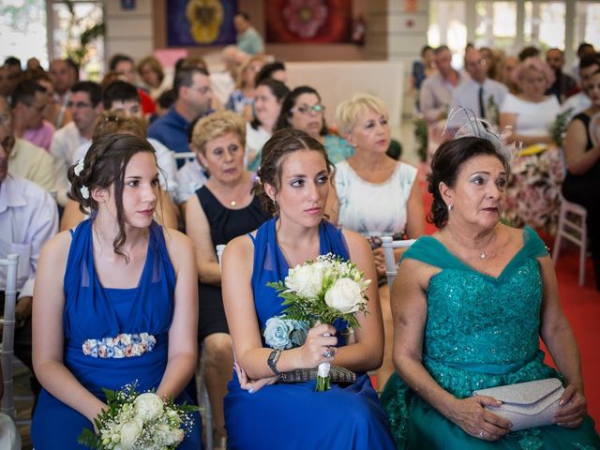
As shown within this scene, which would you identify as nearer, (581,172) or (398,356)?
(398,356)

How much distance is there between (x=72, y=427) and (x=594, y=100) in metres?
4.85

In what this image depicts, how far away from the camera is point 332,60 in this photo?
22.7 metres

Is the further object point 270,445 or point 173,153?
point 173,153

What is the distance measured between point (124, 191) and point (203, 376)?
4.65 feet

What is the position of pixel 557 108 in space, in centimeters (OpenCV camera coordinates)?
(248, -113, 839)

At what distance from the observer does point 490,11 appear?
2125 centimetres

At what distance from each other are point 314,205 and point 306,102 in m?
2.80

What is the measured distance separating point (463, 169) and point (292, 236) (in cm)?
67

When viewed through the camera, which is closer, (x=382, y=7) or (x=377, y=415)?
(x=377, y=415)

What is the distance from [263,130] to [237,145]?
6.22 feet

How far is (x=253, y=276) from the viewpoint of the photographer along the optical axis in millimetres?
3096

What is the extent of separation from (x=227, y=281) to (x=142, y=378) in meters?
0.45

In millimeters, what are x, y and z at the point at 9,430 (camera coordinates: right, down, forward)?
(-959, 680, 2873)

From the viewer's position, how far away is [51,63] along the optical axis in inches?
404

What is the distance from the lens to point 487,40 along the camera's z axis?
21.3 metres

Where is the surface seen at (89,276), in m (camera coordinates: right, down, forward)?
(-0.74, 0.18, 3.07)

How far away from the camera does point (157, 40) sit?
21.4 m

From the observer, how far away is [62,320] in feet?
10.1

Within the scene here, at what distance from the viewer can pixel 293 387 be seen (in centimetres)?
290

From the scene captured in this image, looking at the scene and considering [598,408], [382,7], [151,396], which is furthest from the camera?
[382,7]

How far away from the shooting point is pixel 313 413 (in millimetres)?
2783

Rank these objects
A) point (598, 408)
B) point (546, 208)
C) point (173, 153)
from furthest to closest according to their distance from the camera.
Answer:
point (546, 208), point (173, 153), point (598, 408)
